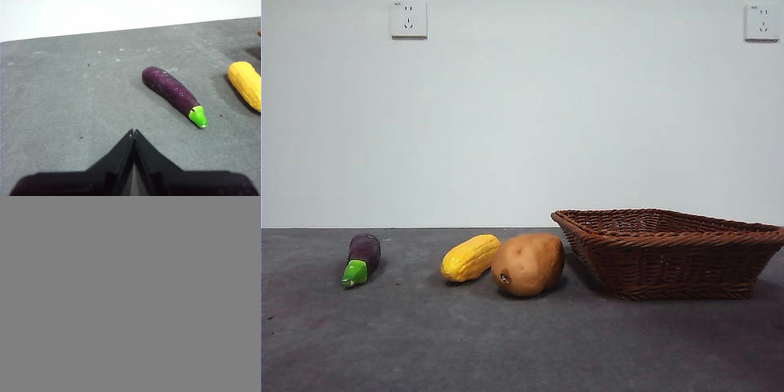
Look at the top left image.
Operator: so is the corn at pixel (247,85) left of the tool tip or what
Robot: no
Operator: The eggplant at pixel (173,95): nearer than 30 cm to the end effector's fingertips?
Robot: yes
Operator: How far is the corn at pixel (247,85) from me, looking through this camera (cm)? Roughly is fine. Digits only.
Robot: 31
